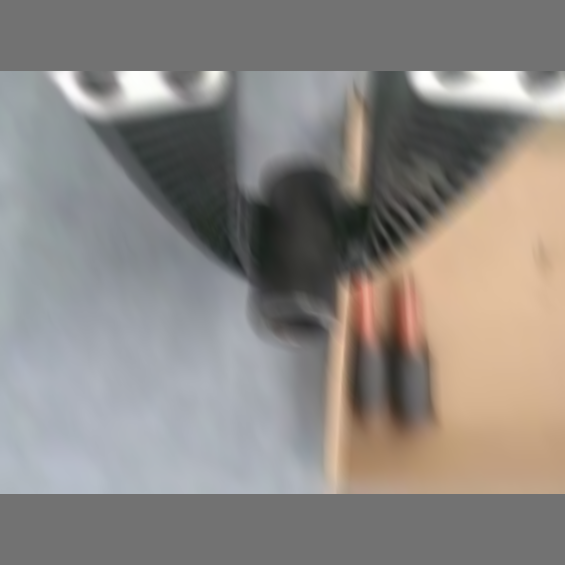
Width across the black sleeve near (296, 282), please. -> Around 19 mm.
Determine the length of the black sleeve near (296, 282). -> Around 41 mm.
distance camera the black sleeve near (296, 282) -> Around 112 mm.
